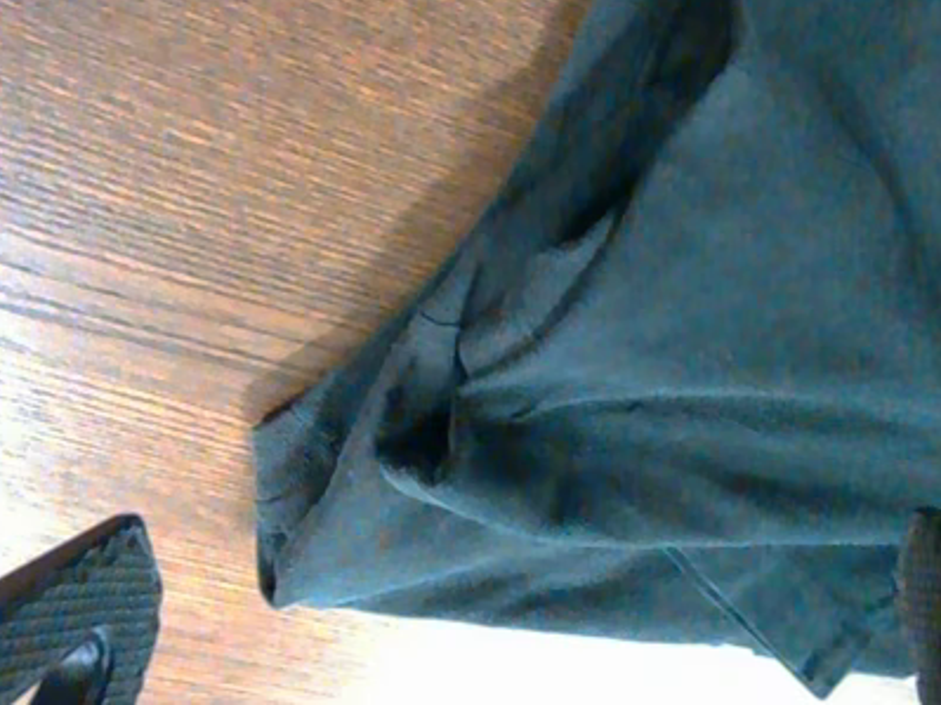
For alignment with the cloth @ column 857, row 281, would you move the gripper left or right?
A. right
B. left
A. right
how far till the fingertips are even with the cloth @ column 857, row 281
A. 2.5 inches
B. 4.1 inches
B. 4.1 inches
